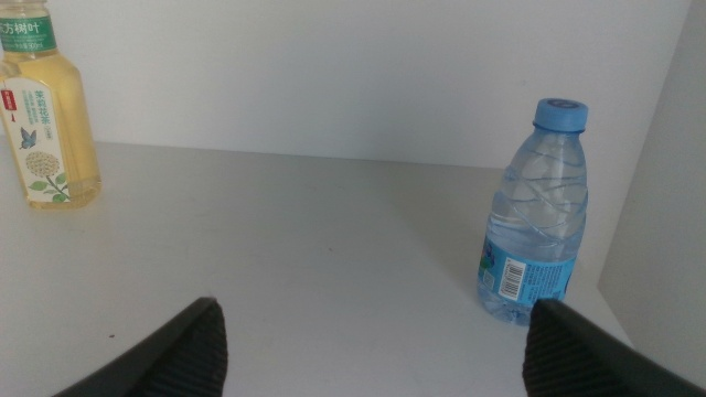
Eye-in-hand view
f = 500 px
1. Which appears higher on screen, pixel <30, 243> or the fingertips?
Pixel <30, 243> is higher in the image.
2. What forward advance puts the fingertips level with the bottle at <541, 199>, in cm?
The bottle at <541, 199> is 21.3 cm ahead.
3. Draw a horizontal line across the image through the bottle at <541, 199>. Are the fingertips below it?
Yes.
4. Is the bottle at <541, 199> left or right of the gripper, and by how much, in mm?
For the bottle at <541, 199>: 118 mm to the right.
